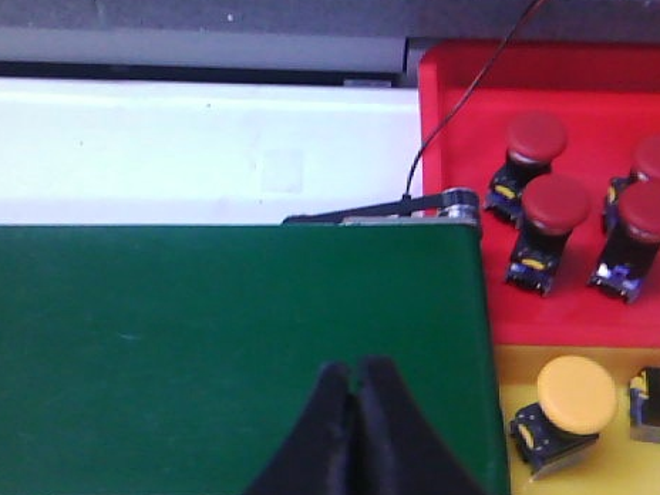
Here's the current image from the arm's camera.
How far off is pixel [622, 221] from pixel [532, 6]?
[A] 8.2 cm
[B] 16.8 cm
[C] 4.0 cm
B
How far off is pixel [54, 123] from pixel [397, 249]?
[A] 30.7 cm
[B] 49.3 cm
A
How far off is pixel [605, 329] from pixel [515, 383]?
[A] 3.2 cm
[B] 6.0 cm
B
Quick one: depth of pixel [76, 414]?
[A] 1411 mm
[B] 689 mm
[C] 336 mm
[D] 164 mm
C
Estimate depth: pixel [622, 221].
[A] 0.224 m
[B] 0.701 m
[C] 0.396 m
C
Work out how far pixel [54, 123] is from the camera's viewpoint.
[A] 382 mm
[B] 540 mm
B
